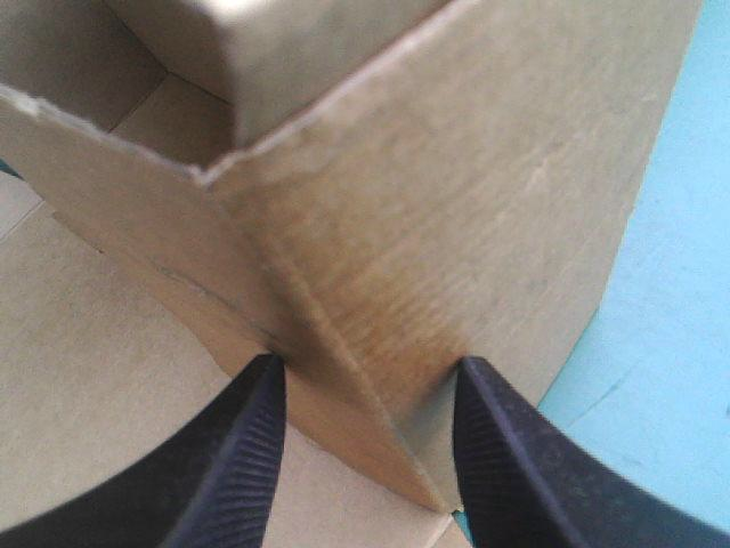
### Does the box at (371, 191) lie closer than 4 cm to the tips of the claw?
No.

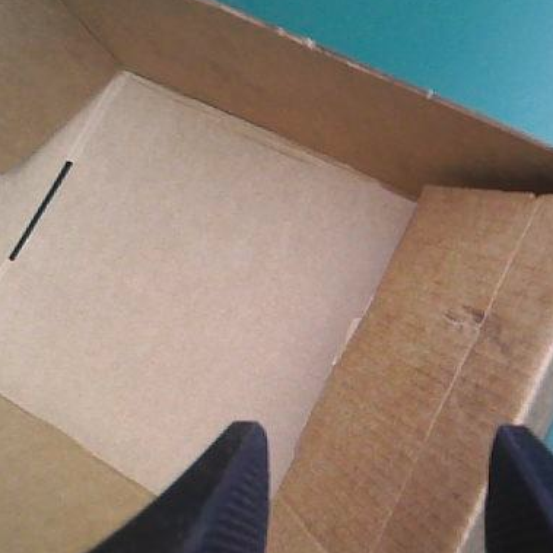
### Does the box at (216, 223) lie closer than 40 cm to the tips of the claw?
Yes.

